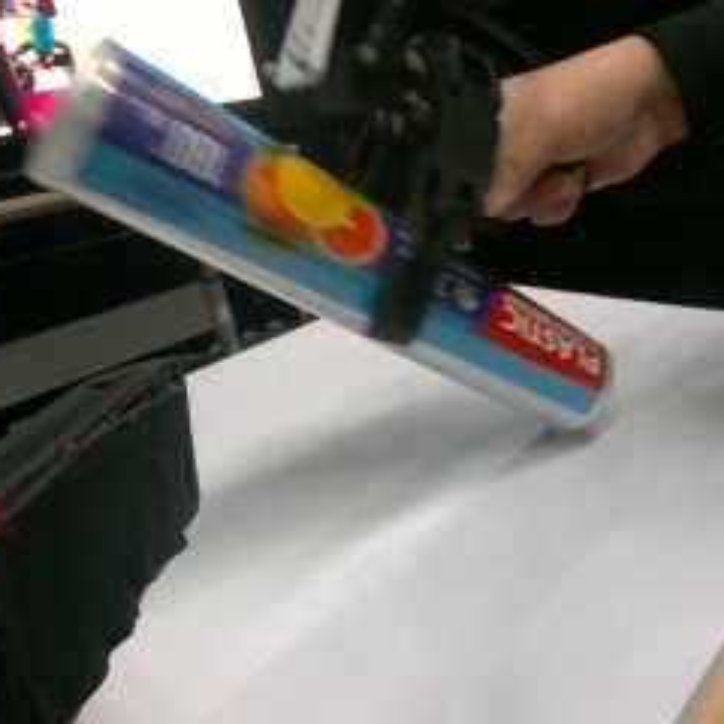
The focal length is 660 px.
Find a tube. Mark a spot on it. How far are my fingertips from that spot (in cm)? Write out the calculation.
Where the fingertips would meet: at (508, 405), depth ≈ 11.4 cm
Tube: at (206, 167), depth ≈ 26.5 cm
Forward = object depth − fingertip depth = 26.5 − 11.4 = 15.1 cm
Right of the fingertips ≈ -10.9 cm
Down from the fingertips ≈ -8.7 cm
Straight-line distance = √(forward² + right² + down²) = √(15.1² + (-10.9)² + (-8.7)²) = 20.6 cm
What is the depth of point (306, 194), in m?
0.283
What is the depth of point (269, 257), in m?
0.284
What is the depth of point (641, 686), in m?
0.248
